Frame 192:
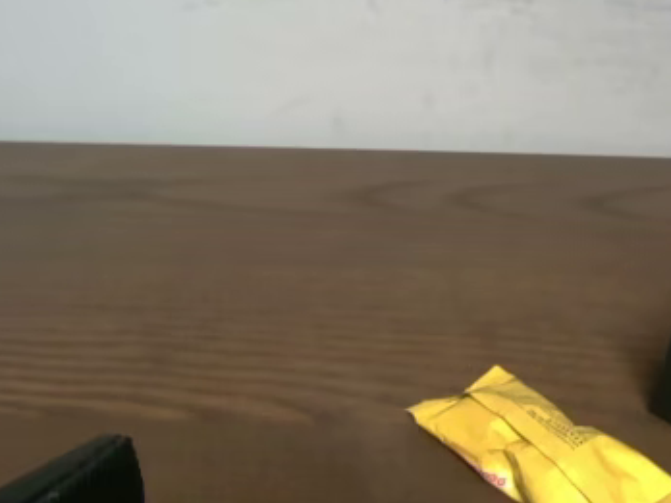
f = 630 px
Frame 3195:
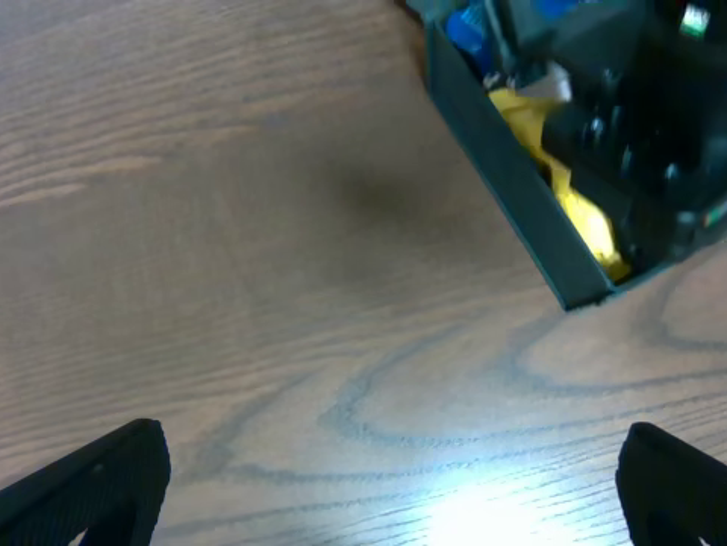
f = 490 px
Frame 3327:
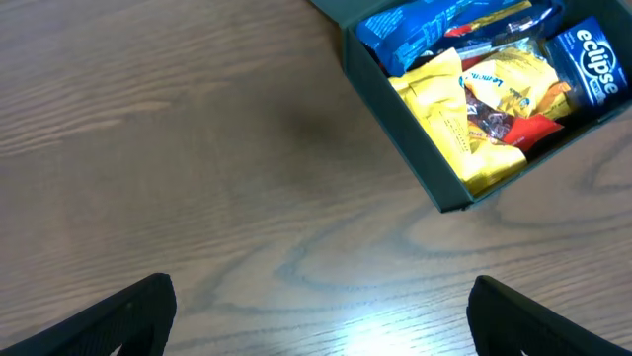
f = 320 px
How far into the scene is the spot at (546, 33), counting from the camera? 12 in
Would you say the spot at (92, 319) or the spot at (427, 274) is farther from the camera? the spot at (427, 274)
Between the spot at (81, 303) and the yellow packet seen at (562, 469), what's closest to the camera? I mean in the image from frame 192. the yellow packet seen at (562, 469)
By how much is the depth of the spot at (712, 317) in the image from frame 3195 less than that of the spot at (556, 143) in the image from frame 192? 12 in
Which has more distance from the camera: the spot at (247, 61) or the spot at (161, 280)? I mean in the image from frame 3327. the spot at (247, 61)
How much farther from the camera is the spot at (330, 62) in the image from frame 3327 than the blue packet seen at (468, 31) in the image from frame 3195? 3 in
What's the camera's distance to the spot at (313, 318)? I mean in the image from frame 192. 16 in
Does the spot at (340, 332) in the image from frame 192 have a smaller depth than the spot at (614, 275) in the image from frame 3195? no
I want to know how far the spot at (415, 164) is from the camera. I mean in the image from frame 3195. 14 in
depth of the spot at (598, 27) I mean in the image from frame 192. 21 in
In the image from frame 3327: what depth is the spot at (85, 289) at 13 in
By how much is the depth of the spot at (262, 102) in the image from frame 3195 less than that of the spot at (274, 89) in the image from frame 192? 9 in
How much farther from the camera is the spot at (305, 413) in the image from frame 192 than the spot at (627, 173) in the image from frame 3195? 7 in
